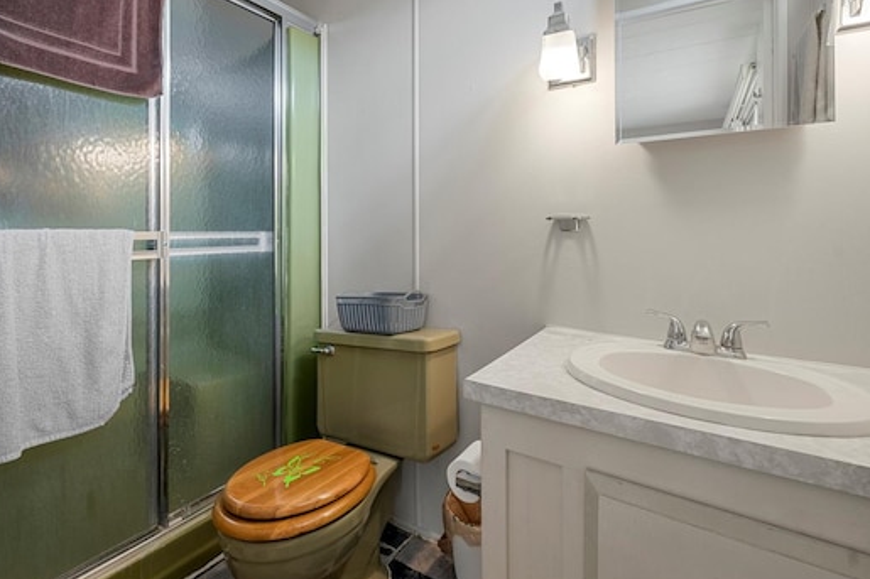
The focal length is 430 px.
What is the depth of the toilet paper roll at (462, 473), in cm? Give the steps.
Endpoints: (472, 442), (472, 503)
True size ≈ 16.2 cm
Size in the image = 503 - 442 = 61 px
Depth = focal length · true size / size in the image = 430 · 16.2 / 61 = 114.2 cm
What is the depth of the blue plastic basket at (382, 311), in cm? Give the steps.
Endpoints: (337, 313), (427, 313)
True size ≈ 30.6 cm
Size in the image = 427 - 337 = 90 px
Depth = focal length · true size / size in the image = 430 · 30.6 / 90 = 146.2 cm
